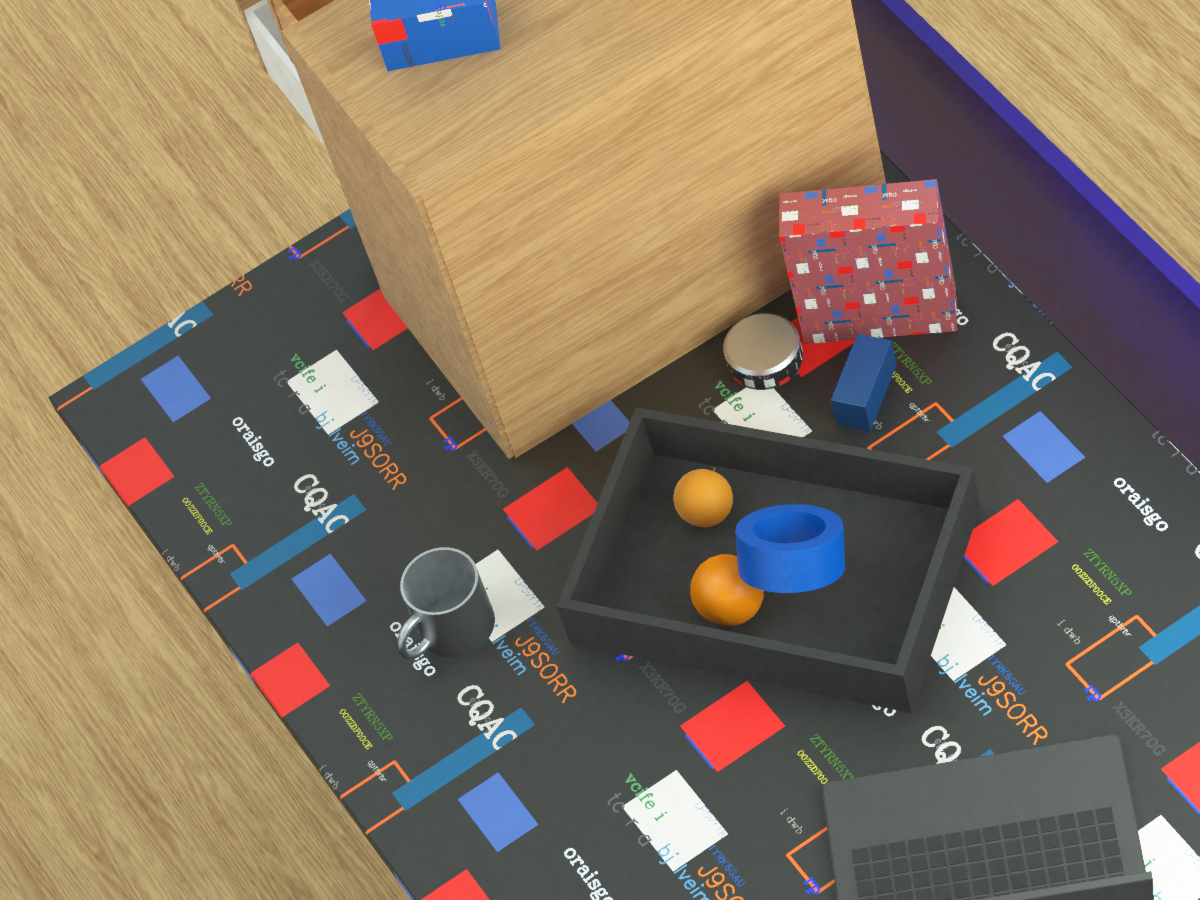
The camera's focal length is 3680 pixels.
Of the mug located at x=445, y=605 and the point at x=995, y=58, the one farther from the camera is the point at x=995, y=58.
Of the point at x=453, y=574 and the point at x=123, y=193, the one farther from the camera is the point at x=123, y=193.
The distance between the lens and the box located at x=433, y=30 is 3.7m.
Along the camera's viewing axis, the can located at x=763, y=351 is 4.0m out.
